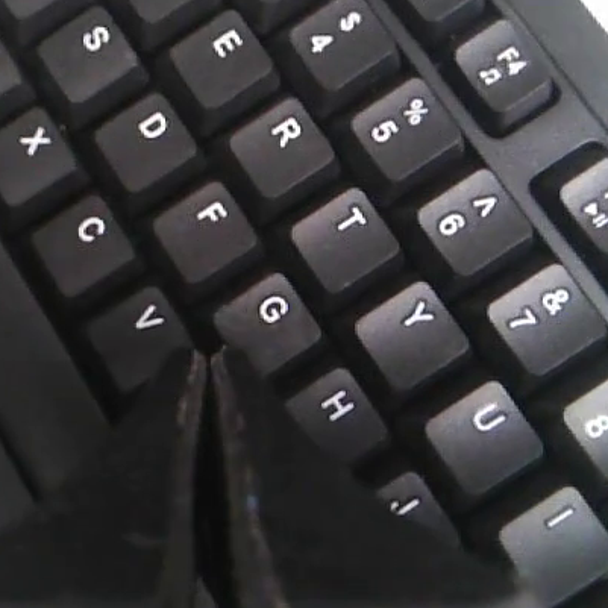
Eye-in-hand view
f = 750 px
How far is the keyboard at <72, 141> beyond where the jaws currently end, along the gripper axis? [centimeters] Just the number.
2.9
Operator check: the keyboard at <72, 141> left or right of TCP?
left
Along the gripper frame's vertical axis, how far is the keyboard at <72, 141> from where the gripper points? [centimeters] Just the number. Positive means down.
-4.3
